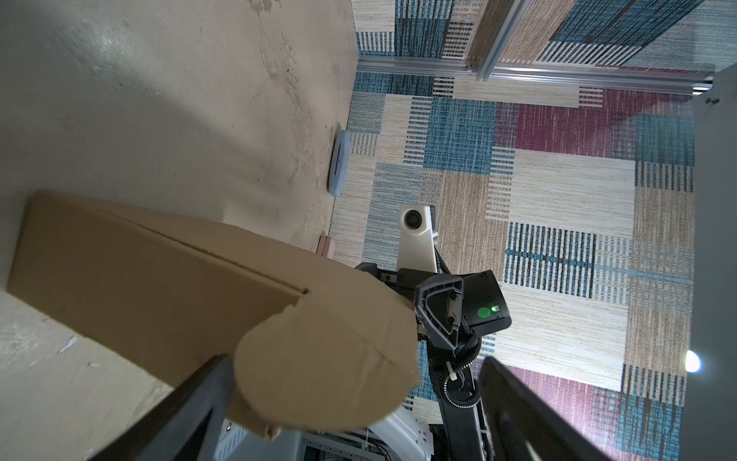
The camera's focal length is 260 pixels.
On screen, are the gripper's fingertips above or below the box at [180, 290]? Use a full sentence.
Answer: The gripper's fingertips appear below the box at [180, 290] in the image.
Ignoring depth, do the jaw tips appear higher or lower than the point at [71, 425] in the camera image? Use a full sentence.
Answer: In the camera image, the jaw tips appear higher than the point at [71, 425].
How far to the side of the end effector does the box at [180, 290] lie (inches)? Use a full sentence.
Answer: Measured sideways from the fingers, the position of the box is 2.7in to the left.
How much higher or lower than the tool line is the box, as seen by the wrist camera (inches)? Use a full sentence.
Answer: In the wrist camera image, the vertical offset of the box from the gripper's pointing line is 0.7in up.
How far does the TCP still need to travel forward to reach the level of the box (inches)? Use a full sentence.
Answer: The forward distance from the fingertips along the gripper's pointing direction to the box is 0.8in.
